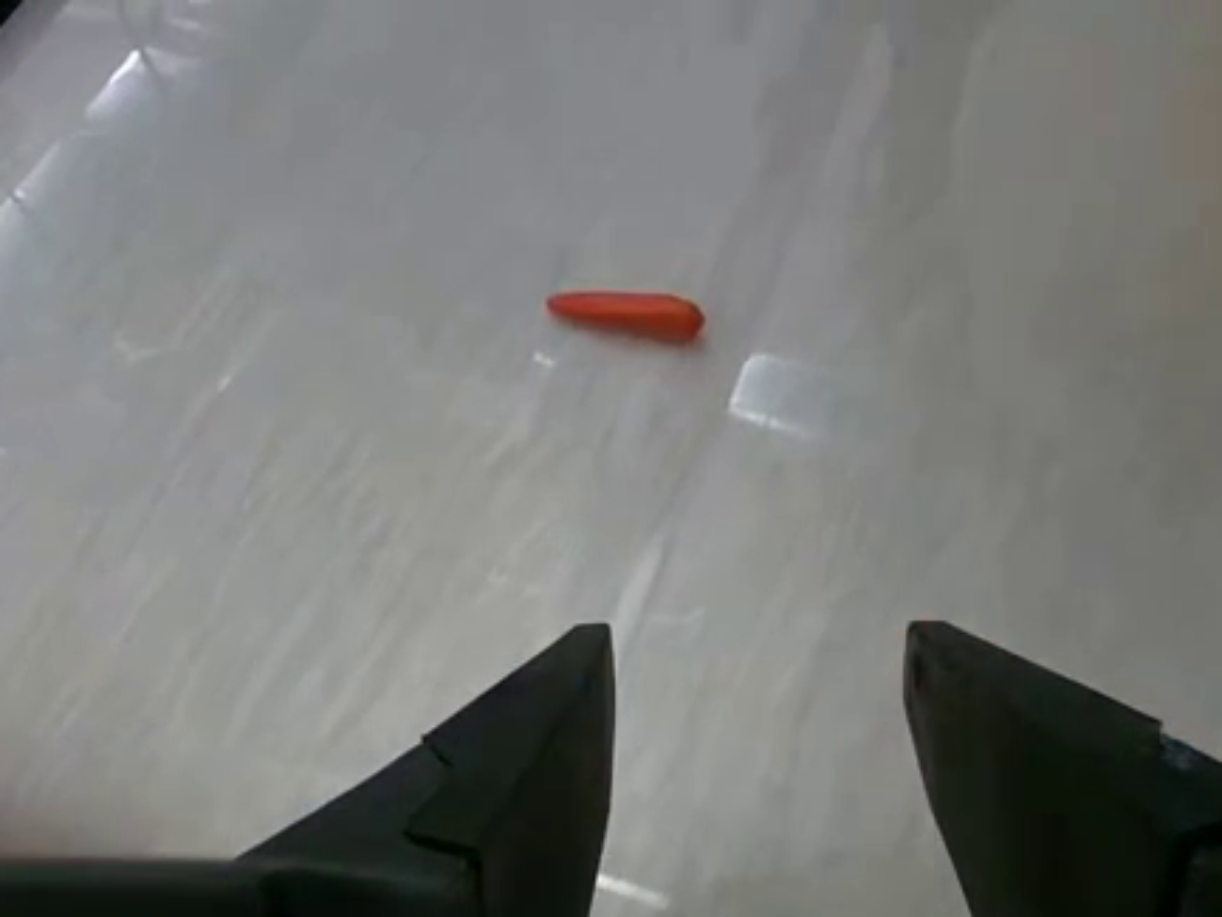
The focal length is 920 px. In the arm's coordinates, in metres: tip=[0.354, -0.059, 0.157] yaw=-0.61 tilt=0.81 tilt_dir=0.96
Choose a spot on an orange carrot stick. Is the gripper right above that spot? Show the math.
Orange carrot stick: pixel (653, 314)
Going straight down, the gripper lands at: (709, 839)
Error right in the picture ≈ -0.017 m
Error up in the picture ≈ 0.169 m
Picture right, in the arm's axes = (cos(yaw), sin(yaw)) = (cos(-0.61), sin(-0.61)) = (0.820, -0.573)
Picture up, in the arm's axes = (-sin(yaw), cos(yaw)) = (0.573, 0.820)
Move = error right * picture right + error up * picture up = -0.017 * (0.820, -0.573) + 0.169 * (0.573, 0.820) = (0.083, 0.148) m
Target = tip + move = (0.354, -0.059) + (0.083, 0.148) = (0.437, 0.089) m
Distance to move = sqrt(0.083^2 + 0.148^2) = 0.170 m
Lined up (within 0.02 m)? 0.170 >= 0.02, so no
